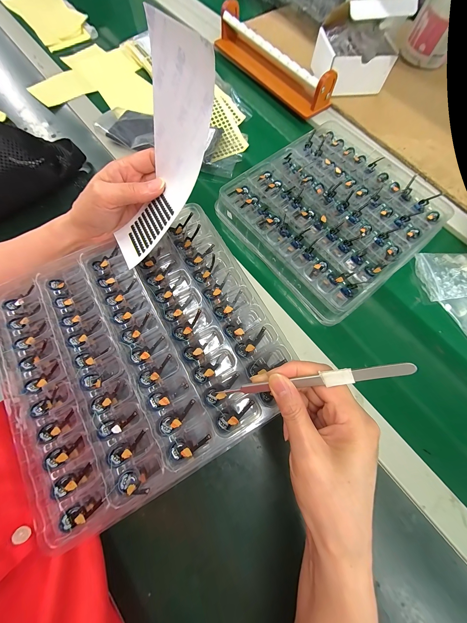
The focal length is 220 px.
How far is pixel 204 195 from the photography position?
1.376 feet

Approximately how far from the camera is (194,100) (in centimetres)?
15.7

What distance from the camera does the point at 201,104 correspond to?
15.6cm

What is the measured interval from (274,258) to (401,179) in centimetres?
25.0

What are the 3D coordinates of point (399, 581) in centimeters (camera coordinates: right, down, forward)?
(17.3, 28.2, 22.6)

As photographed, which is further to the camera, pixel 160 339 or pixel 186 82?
pixel 160 339

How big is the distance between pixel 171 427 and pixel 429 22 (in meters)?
0.804

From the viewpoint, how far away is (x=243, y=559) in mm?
231

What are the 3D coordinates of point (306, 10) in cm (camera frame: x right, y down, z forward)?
(16.3, -67.6, 48.7)

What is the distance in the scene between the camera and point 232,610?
22.4 cm

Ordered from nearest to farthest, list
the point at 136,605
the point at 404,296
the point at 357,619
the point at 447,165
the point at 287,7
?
the point at 357,619 → the point at 136,605 → the point at 404,296 → the point at 447,165 → the point at 287,7

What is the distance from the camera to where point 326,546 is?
0.134 m

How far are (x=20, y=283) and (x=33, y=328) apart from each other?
0.058 metres

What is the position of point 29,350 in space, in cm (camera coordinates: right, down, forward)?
(-21.2, 4.0, 22.5)

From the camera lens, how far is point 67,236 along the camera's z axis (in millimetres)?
244

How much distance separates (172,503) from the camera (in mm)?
246

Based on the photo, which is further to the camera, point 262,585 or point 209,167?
point 209,167

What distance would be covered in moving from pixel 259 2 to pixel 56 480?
3.445 ft

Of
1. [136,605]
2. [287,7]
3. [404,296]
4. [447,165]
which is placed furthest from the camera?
[287,7]

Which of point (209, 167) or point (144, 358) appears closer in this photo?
point (144, 358)

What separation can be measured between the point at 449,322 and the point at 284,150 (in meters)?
0.359

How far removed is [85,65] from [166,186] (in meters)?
0.540

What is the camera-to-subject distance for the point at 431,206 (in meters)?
0.329
